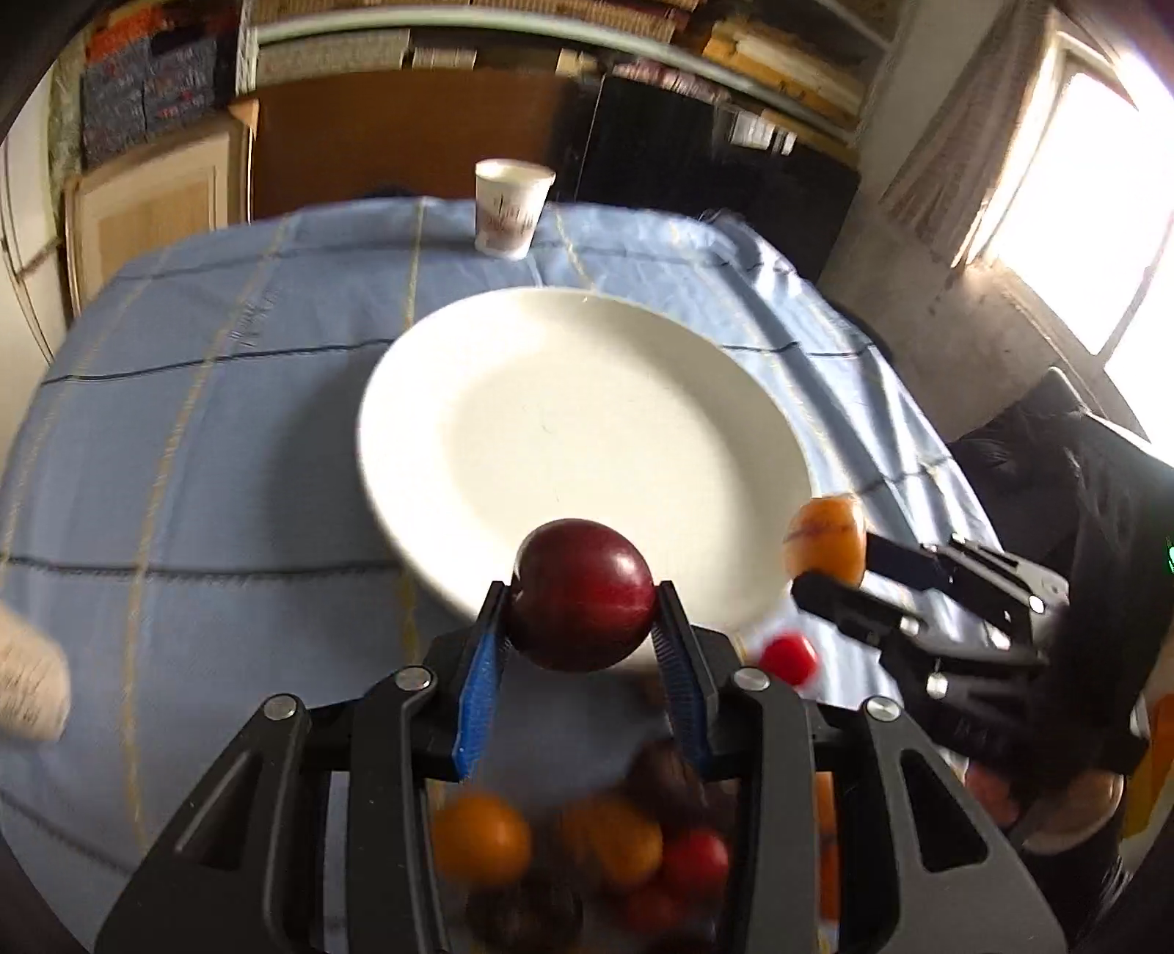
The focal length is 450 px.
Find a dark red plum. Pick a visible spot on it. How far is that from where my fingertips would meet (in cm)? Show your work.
Where the fingertips would meet: at (579, 601), depth ≈ 13.1 cm
Dark red plum: at (584, 606), depth ≈ 10.0 cm
Ahead = object depth − fingertip depth = 10.0 − 13.1 = -3.1 cm
Right of the fingertips ≈ 0.1 cm
Down from the fingertips ≈ -0.7 cm
Total distance = √(ahead² + right² + down²) = √((-3.1)² + 0.1² + (-0.7)²) = 3.2 cm
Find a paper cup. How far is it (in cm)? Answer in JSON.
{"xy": [512, 210], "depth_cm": 34.4}
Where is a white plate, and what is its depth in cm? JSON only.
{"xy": [470, 382], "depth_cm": 26.3}
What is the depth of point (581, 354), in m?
0.307
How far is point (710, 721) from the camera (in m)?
0.066
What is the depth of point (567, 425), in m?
0.269
